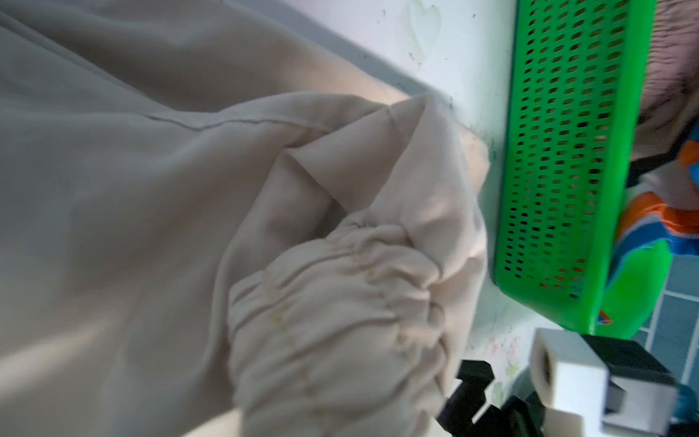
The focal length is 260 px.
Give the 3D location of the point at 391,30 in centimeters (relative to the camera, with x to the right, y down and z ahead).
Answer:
(2.8, -11.7, 18.6)

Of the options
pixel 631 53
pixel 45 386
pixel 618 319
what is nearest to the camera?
pixel 45 386

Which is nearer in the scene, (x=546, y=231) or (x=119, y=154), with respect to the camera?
(x=119, y=154)

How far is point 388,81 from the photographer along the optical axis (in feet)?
0.622

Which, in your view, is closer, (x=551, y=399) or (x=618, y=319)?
(x=551, y=399)

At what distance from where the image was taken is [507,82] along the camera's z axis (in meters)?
0.267

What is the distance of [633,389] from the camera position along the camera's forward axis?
0.118 metres

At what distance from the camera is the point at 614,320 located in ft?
0.988

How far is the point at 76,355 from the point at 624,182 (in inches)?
12.93

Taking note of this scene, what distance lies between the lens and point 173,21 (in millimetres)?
115

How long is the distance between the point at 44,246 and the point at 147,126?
56 mm

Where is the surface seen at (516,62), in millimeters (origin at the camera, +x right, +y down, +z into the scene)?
(156, -135, 259)

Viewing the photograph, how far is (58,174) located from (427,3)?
0.232m

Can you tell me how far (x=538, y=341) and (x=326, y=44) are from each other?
19.6cm

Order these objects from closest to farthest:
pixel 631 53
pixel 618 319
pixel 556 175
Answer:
1. pixel 631 53
2. pixel 556 175
3. pixel 618 319

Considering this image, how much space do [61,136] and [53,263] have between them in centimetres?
4.5

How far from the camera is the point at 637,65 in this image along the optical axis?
0.180 metres

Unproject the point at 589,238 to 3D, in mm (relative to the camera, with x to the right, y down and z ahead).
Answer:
(184, 15, 206)

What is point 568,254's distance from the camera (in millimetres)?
220

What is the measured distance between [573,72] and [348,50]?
18.0 centimetres

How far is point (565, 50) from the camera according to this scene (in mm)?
221

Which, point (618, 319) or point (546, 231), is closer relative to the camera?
point (546, 231)

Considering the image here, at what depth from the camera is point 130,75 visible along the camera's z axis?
0.361 ft
